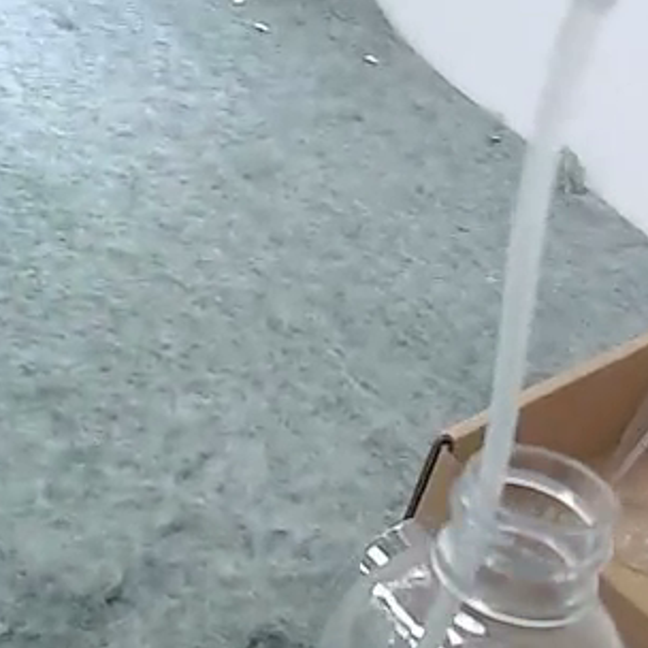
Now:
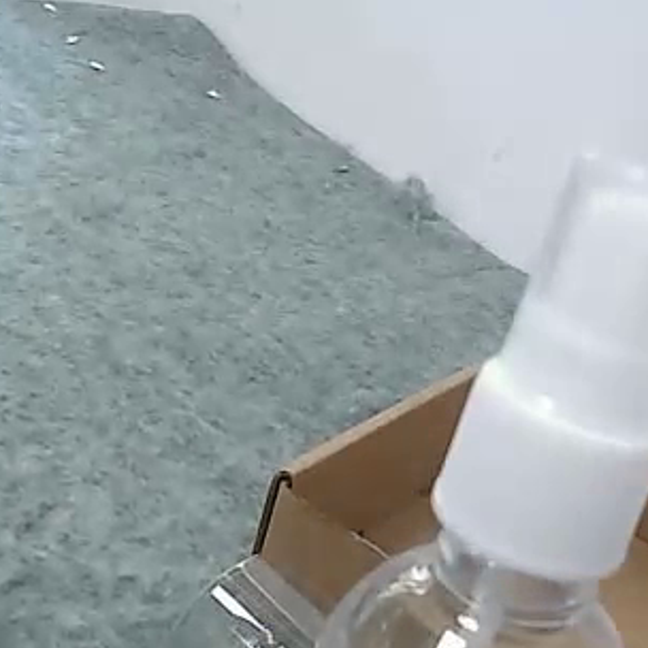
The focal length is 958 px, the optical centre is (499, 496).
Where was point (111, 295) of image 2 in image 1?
[270, 252]
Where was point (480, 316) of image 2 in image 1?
[628, 293]
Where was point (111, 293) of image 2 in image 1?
[270, 250]
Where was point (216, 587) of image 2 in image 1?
[372, 547]
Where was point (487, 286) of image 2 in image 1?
[634, 263]
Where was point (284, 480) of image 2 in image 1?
[446, 443]
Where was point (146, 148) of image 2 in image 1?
[306, 109]
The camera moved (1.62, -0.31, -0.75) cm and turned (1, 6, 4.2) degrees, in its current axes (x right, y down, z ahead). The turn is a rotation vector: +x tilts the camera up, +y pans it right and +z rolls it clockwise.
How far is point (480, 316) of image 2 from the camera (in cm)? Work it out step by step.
In image 1: (628, 293)
Lens distortion: small
With the camera's turn undone = (628, 293) rotated by (-1, -6, -4.2) degrees = (512, 307)
Parallax in x = 512 - 480 = 32 px
Pixels from centre = 512 - 499 = 13 px
Depth = (focal length × move right - pixels from centre × move ahead) / parallax = (958 × 1.62 - 13 × (-0.75)) / 32 = (1551.96 - (-9.75)) / 32 = 1561.71 / 32 = 48.8 cm
